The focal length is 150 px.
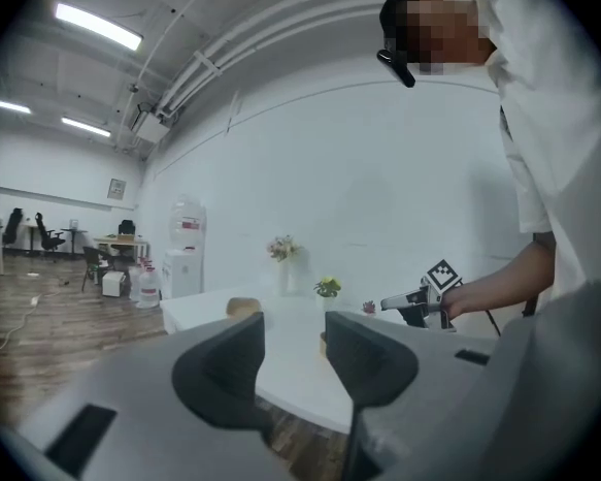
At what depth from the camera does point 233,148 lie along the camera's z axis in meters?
1.25

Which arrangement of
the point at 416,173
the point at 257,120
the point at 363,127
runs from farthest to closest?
the point at 257,120 → the point at 363,127 → the point at 416,173

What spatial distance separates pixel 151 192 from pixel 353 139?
4040mm

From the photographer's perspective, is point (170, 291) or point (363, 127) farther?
point (170, 291)

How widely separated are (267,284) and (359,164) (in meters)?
0.90

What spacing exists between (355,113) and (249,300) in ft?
3.92

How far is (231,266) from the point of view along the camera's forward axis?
3.719 ft

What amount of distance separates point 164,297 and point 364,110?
2.18 meters

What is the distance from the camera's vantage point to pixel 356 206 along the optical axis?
77.2 cm

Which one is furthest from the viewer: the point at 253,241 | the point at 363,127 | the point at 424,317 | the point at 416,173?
the point at 253,241

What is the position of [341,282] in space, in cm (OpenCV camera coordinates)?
(21.3, 21.6, 77.9)

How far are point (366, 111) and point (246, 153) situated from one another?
95.1 cm

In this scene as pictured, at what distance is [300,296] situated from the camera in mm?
826

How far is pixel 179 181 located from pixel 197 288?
60.78 inches

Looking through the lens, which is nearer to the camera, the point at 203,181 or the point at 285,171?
the point at 285,171

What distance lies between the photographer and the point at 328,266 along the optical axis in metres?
0.81

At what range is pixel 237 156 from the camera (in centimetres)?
120.3

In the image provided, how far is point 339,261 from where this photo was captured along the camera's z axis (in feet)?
2.60

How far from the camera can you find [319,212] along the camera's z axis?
85.6 cm

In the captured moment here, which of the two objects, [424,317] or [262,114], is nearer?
[424,317]

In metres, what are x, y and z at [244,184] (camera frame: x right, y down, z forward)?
(-0.433, -0.440, 1.130)

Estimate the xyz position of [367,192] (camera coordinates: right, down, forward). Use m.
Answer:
(0.346, -0.245, 0.749)

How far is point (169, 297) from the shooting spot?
1069 mm
